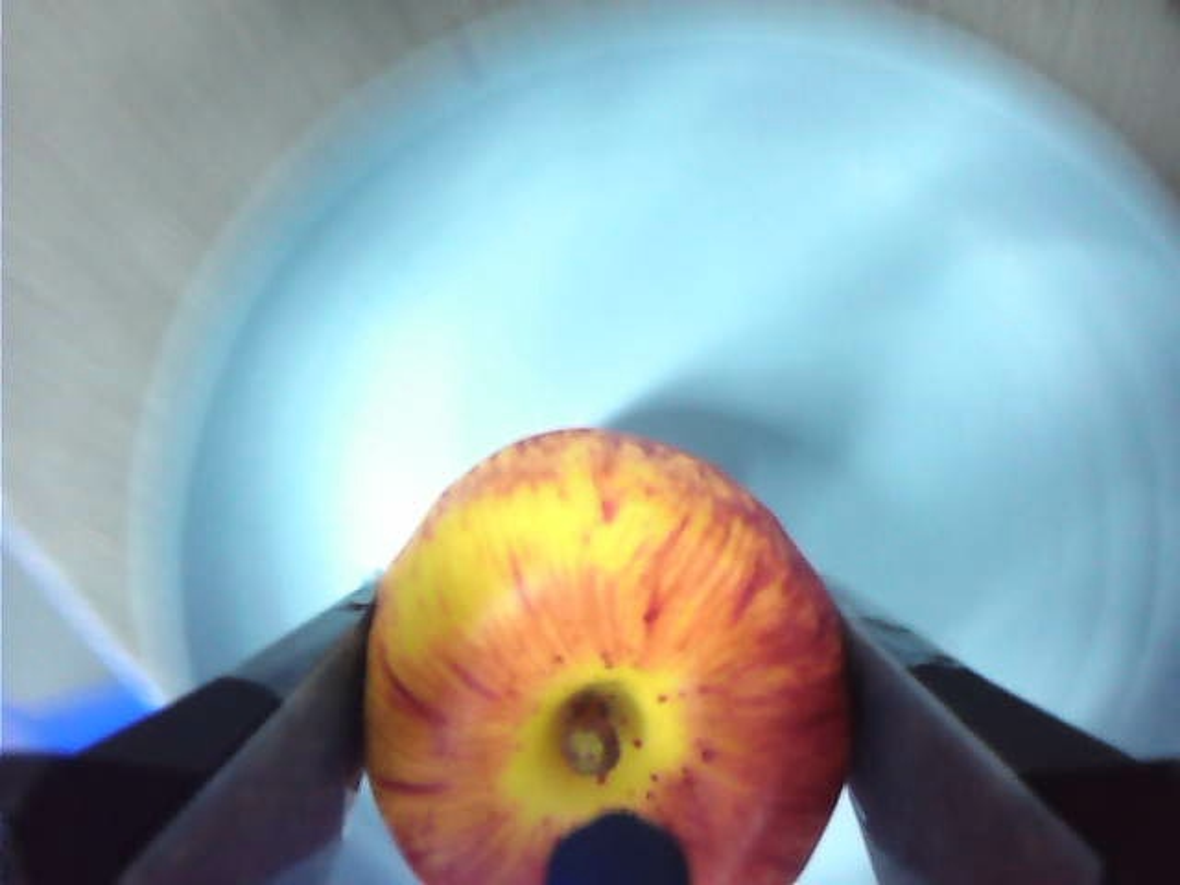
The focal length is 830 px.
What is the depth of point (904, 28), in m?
0.166
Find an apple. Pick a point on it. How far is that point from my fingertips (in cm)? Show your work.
Where the fingertips would meet: pixel (604, 600), depth ≈ 13.4 cm
Apple: pixel (603, 637), depth ≈ 9.7 cm
Forward = object depth - fingertip depth = 9.7 - 13.4 = -3.7 cm
Right of the fingertips ≈ 0.0 cm
Down from the fingertips ≈ -0.3 cm
Total distance = √(forward² + right² + down²) = √((-3.7)² + 0.0² + (-0.3)²) = 3.7 cm
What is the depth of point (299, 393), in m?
0.174
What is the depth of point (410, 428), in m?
0.179
